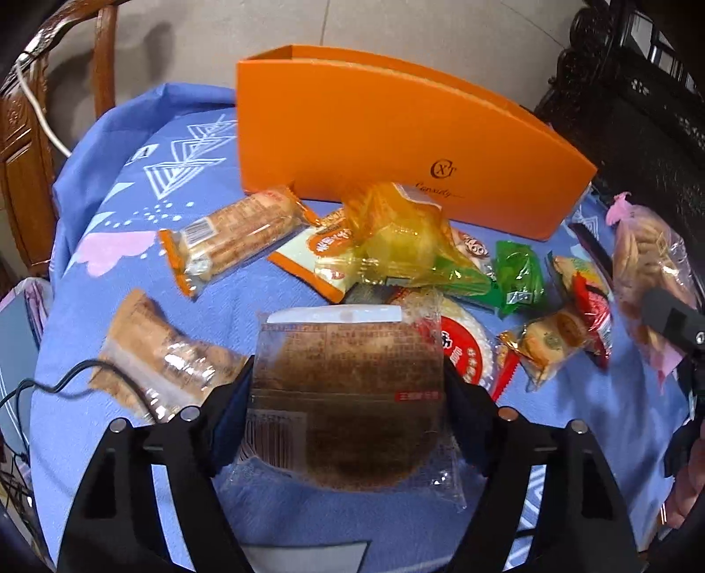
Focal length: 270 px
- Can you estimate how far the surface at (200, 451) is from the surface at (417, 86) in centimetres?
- About 21.4cm, straight-line.
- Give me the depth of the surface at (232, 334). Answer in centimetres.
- I'd say 14.1cm.
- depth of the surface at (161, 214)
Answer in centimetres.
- 18.6cm or so.
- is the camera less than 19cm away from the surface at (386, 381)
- yes
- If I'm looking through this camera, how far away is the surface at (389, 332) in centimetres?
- 10.7cm, roughly.
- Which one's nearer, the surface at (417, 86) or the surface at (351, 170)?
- Pretty sure it's the surface at (417, 86).
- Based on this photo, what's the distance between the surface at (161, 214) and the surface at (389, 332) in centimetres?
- The distance is about 21.0cm.
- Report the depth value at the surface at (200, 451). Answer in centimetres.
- Roughly 6.1cm.
